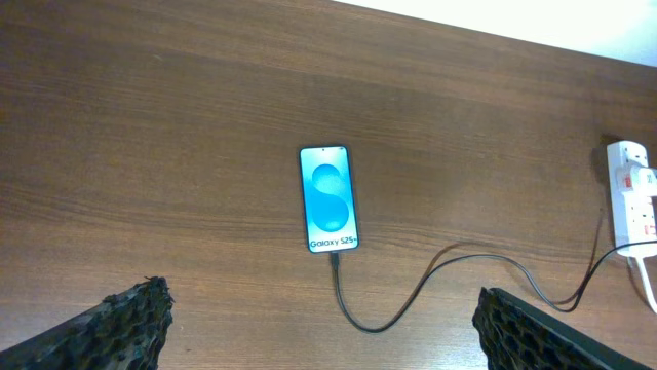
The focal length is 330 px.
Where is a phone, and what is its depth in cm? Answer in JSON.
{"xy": [330, 204], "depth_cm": 50.1}
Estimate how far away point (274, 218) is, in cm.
48.9
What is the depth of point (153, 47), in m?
0.507
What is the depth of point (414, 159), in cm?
55.0
